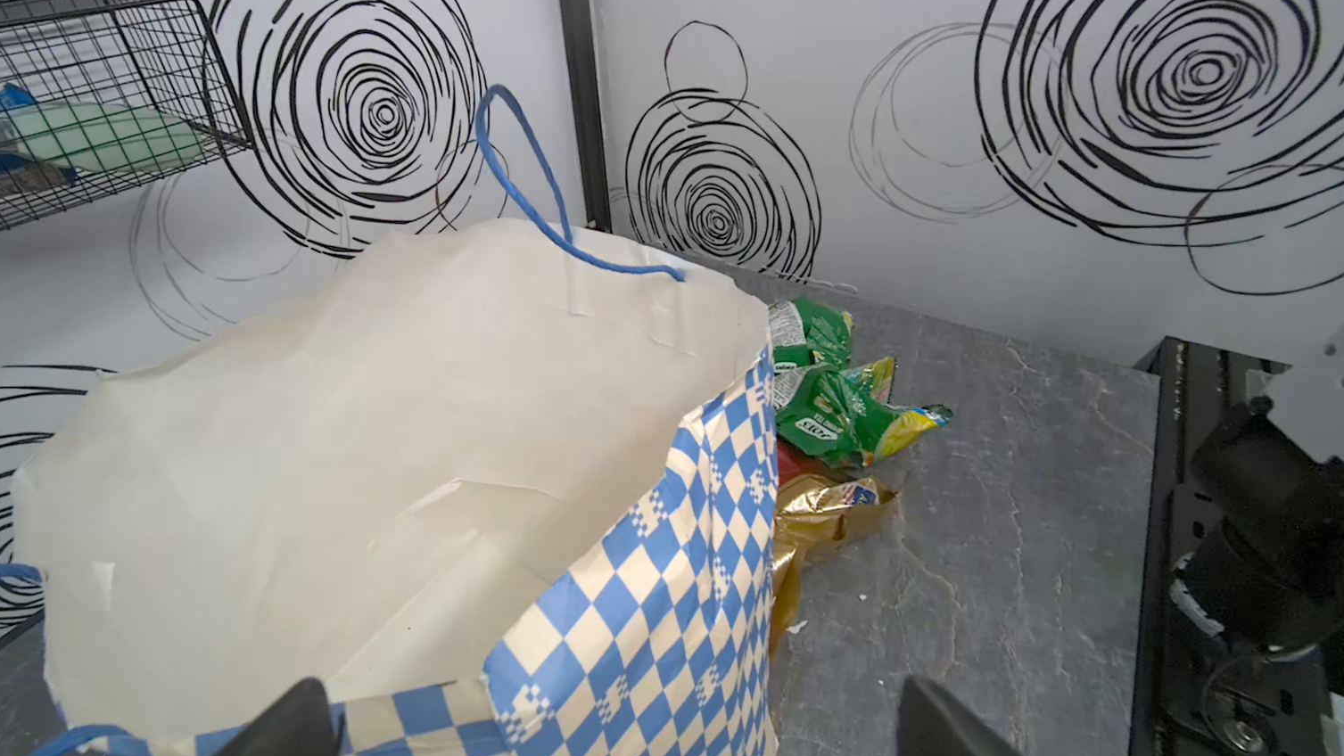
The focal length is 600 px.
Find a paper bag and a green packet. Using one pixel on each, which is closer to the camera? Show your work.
Paper bag: at (293, 538), depth ≈ 33.2 cm
Green packet: at (811, 329), depth ≈ 60.2 cm
Compare the depths: 33.2 < 60.2
Answer: paper bag
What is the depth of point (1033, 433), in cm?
53.6
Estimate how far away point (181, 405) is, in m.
0.299
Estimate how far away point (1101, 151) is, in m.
0.562
